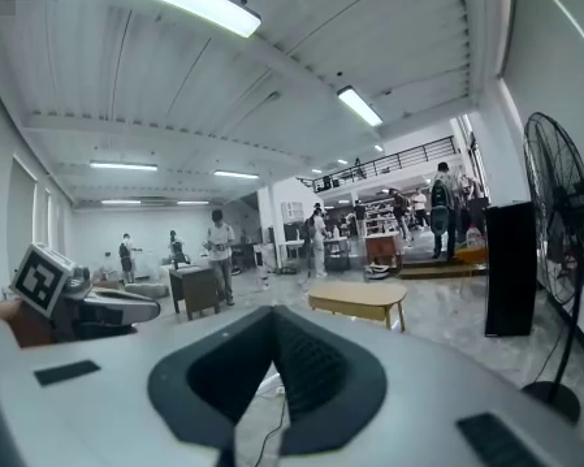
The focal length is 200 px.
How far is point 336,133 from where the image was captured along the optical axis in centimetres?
357.9

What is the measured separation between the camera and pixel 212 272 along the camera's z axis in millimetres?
2593

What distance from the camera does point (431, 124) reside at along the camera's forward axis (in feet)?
9.485

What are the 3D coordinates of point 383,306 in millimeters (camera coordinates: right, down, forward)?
(726, 589, 1489)

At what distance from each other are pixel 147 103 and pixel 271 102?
1.630m

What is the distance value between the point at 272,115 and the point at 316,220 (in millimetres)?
2325

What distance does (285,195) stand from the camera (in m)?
5.724

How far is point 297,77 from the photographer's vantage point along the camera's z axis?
5.528 ft

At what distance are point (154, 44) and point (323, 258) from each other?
443.8 centimetres

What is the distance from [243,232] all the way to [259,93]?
13.902 feet

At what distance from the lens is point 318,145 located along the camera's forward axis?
4.030 meters

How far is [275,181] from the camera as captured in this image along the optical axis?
5296mm

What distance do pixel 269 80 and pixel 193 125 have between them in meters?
1.409

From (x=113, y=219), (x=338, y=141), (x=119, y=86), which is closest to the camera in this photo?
(x=119, y=86)

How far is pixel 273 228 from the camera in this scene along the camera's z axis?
5.586 m

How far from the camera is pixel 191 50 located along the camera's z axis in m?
1.181

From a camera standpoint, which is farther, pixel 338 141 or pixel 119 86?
pixel 338 141

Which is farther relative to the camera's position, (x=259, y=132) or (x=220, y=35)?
(x=259, y=132)

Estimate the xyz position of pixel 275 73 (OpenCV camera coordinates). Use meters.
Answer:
(-0.156, -1.776, 1.747)

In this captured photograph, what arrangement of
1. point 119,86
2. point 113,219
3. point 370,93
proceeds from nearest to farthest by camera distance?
1. point 119,86
2. point 370,93
3. point 113,219

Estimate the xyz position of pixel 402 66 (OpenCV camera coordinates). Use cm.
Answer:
(144.7, -200.3, 176.6)

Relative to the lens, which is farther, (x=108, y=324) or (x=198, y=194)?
(x=198, y=194)

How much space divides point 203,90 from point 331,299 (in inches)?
105.59
